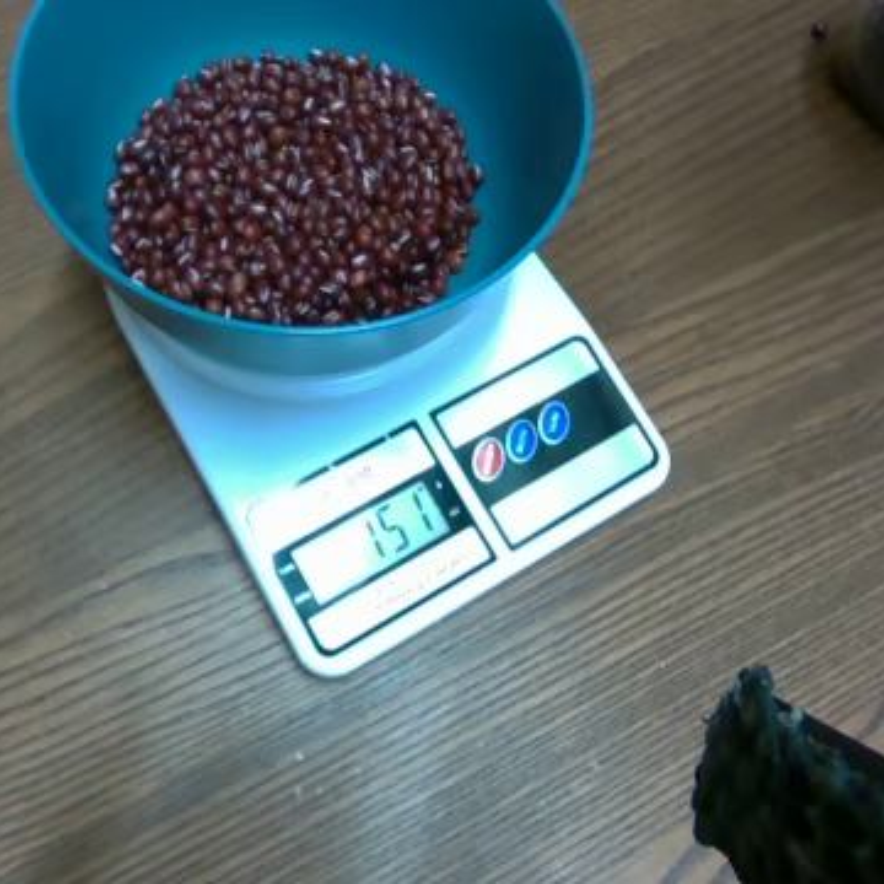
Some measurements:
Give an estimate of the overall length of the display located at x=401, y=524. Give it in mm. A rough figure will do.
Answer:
approximately 51 millimeters
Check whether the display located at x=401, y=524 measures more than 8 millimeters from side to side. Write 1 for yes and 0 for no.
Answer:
1
